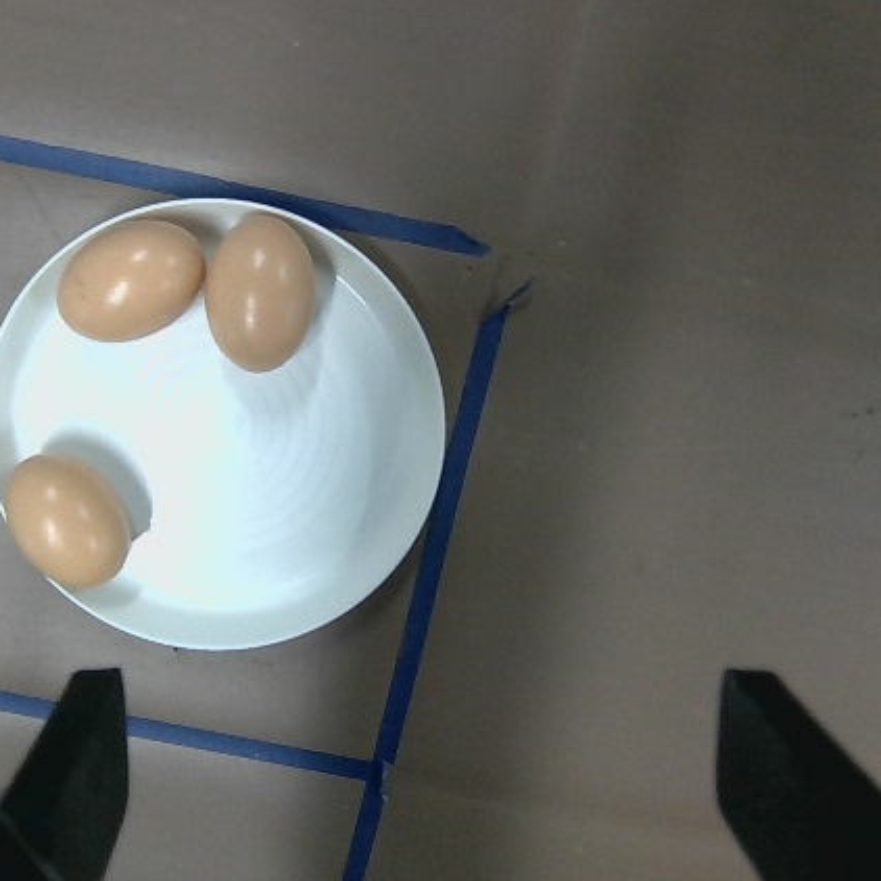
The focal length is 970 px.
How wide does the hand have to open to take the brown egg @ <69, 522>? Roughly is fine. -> 2 inches
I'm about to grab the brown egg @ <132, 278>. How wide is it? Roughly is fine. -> 2 inches
